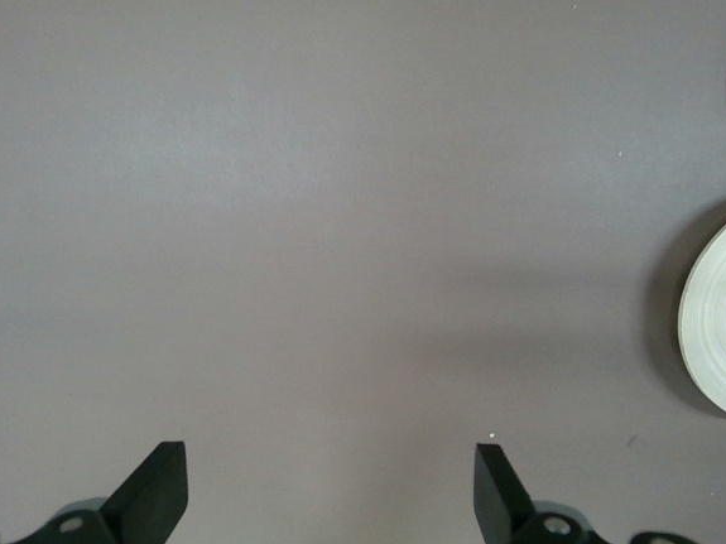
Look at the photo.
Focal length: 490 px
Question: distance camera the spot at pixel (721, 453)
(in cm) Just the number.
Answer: 65.0

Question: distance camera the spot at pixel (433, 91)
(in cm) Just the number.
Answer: 59.6

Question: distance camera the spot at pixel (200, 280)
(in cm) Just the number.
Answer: 63.3

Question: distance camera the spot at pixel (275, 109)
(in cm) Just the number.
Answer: 60.3

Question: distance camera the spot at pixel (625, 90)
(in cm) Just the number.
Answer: 59.1

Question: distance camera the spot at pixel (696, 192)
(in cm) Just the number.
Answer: 60.6

